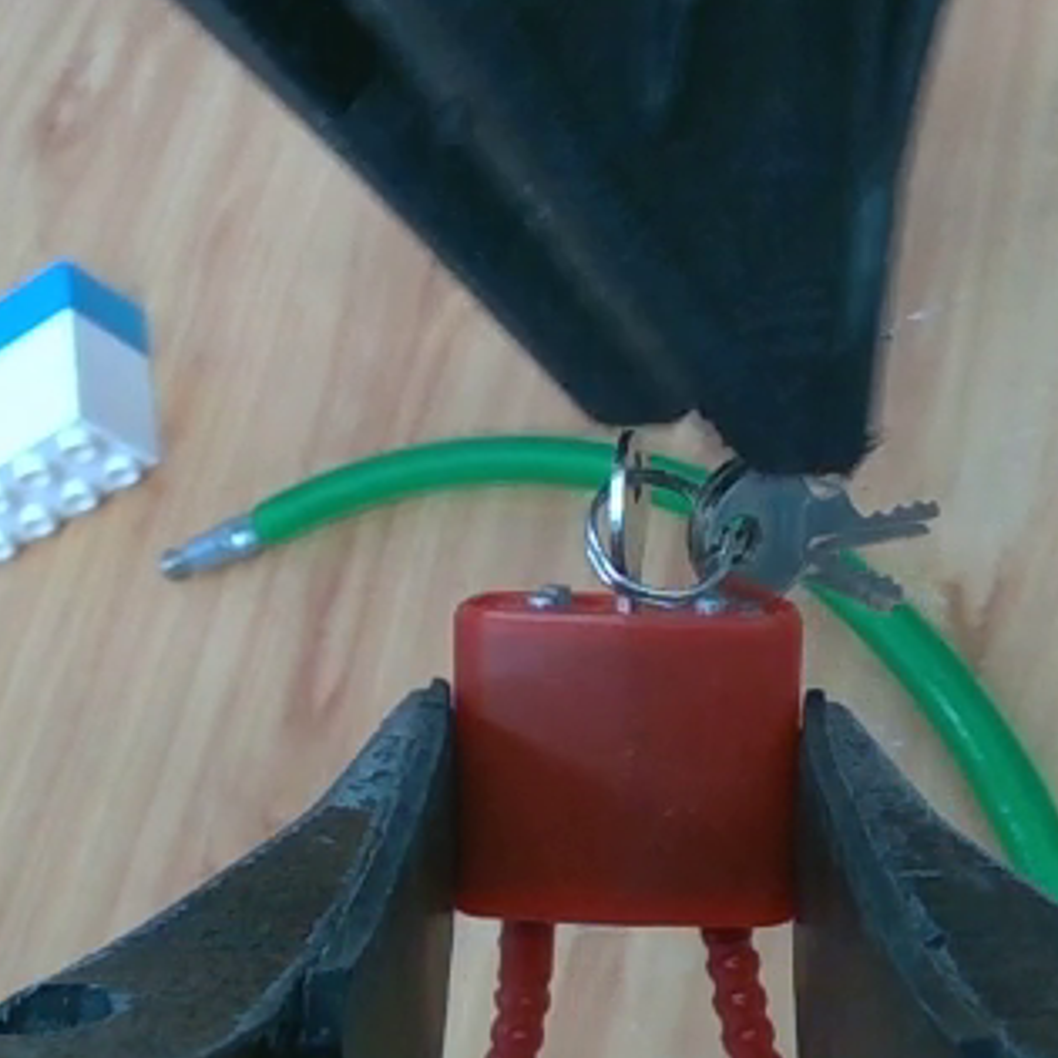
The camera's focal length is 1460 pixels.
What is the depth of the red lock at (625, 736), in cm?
14.4
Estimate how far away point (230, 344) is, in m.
0.41
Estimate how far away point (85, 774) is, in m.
0.38
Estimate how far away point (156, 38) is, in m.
0.48
